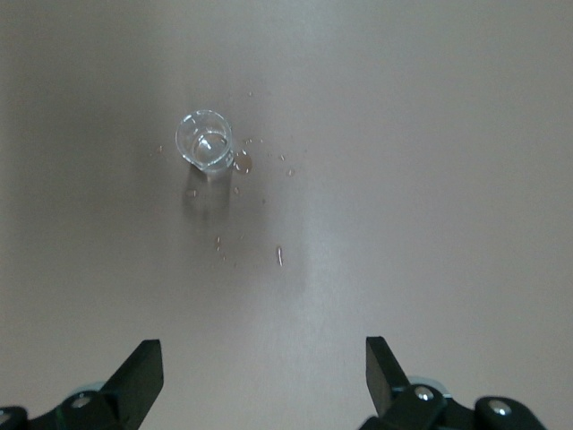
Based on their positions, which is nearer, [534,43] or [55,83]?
[55,83]

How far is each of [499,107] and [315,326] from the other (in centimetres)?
32.2

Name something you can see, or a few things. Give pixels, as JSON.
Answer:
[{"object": "tiny clear glass cup", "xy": [205, 142]}]

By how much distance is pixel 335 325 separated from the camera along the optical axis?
14.55 inches

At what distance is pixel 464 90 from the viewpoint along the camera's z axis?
391 mm

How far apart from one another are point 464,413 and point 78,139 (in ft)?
1.344

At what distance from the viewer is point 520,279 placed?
382 millimetres

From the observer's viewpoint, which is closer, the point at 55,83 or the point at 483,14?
the point at 55,83

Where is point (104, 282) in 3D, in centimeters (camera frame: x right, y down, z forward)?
(-19.3, 6.9, 36.1)

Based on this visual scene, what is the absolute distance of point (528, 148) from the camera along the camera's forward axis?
0.391 metres

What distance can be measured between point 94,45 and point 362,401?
1.578ft

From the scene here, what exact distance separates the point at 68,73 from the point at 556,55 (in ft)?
1.804

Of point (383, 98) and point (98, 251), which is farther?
point (383, 98)

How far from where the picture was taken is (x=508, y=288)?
38.0 cm

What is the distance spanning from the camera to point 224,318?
0.365 metres

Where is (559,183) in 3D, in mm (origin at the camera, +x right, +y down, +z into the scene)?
(308, -38, 390)

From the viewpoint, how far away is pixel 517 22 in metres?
0.398

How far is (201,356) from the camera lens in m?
0.361
